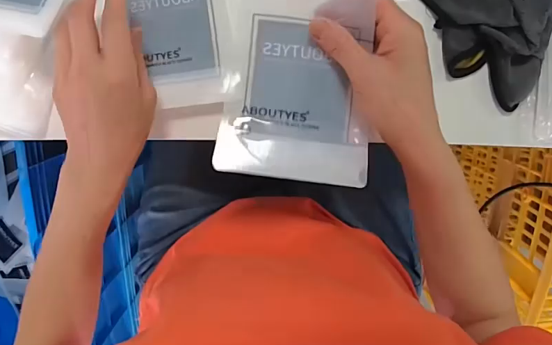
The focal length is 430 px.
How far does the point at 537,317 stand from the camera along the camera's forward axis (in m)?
0.525

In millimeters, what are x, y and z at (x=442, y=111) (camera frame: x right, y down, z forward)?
(161, -56, 384)

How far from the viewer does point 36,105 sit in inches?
14.30

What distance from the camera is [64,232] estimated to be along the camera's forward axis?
0.323 meters

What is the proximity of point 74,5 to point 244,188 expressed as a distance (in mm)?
300

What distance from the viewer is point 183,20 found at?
1.192 feet

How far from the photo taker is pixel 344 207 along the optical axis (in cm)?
48.6

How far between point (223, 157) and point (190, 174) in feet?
0.677

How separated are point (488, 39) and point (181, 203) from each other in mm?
400

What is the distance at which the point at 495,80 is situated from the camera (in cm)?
36.7

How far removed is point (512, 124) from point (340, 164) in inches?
8.03

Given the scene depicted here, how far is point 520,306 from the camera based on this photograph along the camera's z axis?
0.564 m

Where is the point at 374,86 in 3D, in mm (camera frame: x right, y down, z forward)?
(74, -62, 305)

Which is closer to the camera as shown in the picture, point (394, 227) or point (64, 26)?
point (64, 26)

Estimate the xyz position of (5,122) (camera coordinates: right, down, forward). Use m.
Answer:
(-0.276, -0.051, 0.374)

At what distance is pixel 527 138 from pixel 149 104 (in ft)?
1.219

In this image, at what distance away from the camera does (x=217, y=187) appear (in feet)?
1.715

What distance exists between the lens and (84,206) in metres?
0.320

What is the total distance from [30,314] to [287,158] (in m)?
0.270
